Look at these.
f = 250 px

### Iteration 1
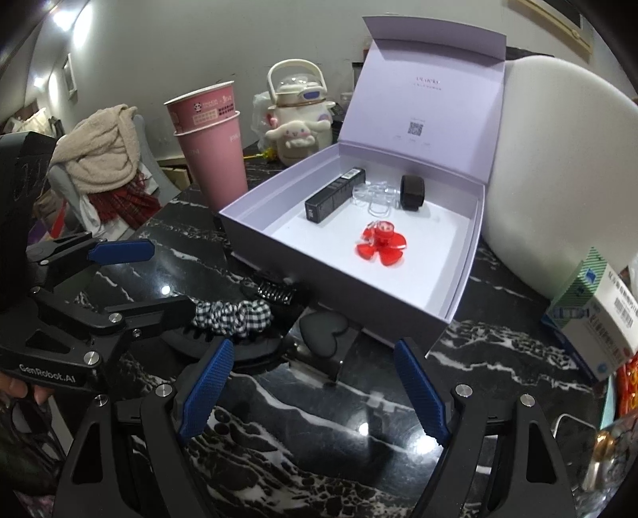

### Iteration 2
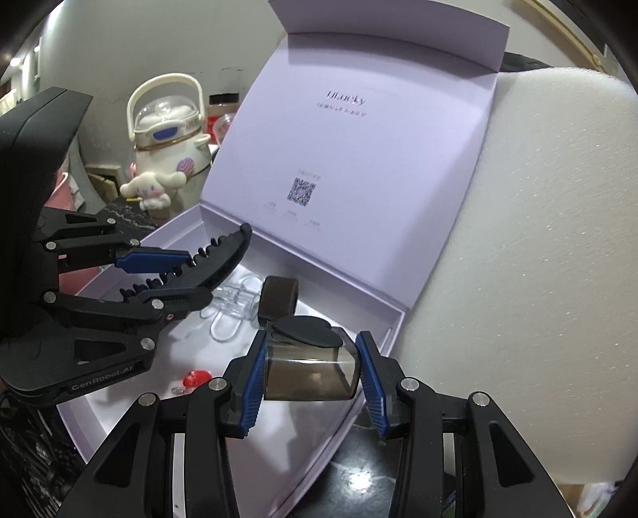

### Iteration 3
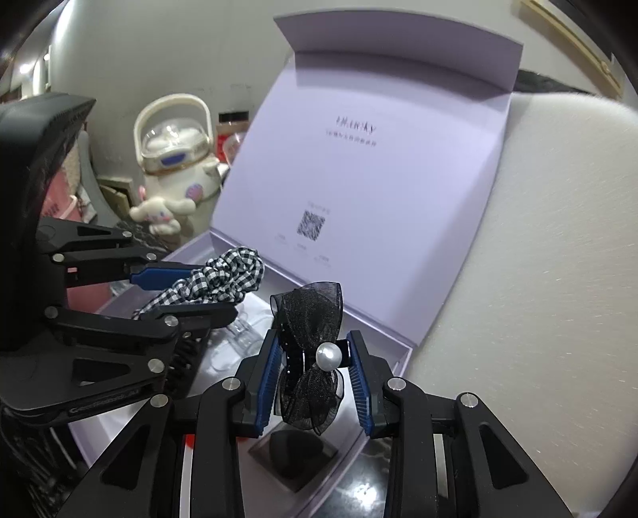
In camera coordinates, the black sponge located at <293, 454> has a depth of 12.2 cm.
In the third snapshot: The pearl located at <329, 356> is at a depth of 8.6 cm.
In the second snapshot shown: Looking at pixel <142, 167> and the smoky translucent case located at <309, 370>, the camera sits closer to the smoky translucent case located at <309, 370>.
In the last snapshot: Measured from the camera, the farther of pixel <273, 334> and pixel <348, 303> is pixel <348, 303>.
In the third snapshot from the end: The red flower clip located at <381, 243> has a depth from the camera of 24.1 cm.
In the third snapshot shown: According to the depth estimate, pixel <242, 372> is 8.7 cm from the camera.
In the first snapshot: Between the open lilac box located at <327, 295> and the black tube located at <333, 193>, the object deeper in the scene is the black tube.
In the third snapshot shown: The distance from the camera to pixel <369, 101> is 16.1 cm.
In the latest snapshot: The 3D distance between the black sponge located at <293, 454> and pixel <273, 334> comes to 8.8 cm.
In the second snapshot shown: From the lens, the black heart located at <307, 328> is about 10.2 cm away.
